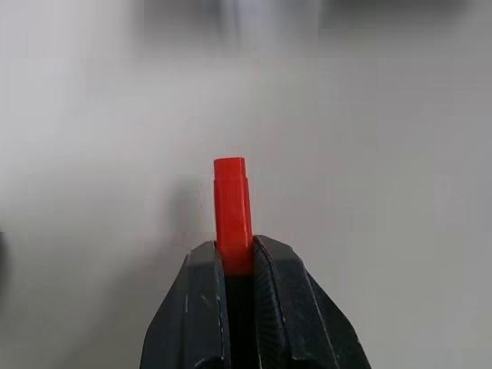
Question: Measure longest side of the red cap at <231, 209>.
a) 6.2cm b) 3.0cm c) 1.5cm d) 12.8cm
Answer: b

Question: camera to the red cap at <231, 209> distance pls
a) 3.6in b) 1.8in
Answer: a

